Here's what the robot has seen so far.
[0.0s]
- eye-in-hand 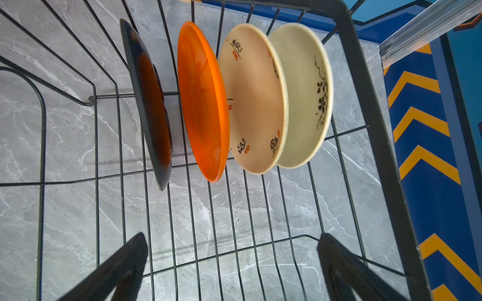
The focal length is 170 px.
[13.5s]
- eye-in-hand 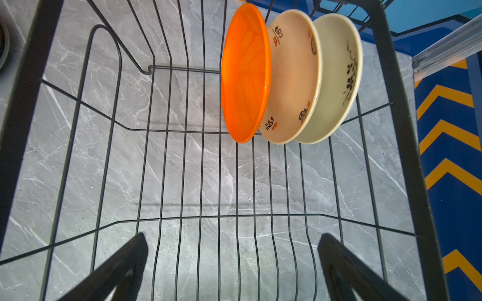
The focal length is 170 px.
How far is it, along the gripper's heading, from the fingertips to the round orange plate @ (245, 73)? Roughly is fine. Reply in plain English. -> Projected onto the approach axis, the distance from the fingertips to the round orange plate @ (245, 73) comes to 18 cm.
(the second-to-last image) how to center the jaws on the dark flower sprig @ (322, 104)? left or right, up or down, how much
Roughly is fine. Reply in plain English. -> The sideways and vertical offset from the gripper's axis to the dark flower sprig @ (322, 104) is 8 cm to the right and 5 cm up.
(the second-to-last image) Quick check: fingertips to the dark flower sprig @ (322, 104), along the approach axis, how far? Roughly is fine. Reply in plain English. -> The forward offset of the dark flower sprig @ (322, 104) from the gripper's fingertips along the tool axis is 9 cm.
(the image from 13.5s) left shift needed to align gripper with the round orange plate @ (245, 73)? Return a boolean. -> false
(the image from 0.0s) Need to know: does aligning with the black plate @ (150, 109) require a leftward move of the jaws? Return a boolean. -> true
